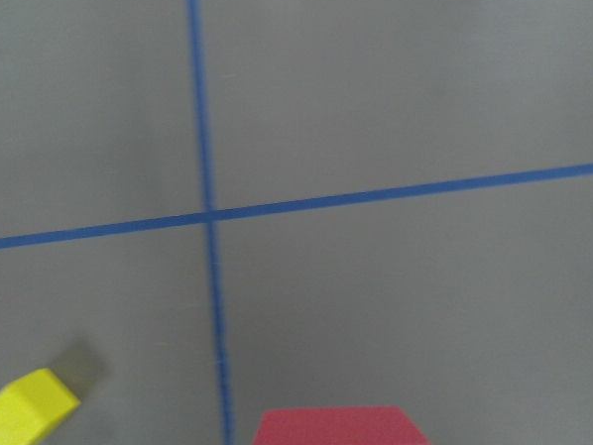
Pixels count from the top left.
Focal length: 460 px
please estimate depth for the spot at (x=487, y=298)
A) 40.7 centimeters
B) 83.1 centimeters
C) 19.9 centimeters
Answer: A
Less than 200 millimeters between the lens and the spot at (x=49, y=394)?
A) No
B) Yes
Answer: A
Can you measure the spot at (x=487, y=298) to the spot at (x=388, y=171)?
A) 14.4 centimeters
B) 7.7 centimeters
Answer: A
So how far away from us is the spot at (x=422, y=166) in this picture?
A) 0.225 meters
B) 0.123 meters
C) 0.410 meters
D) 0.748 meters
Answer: C
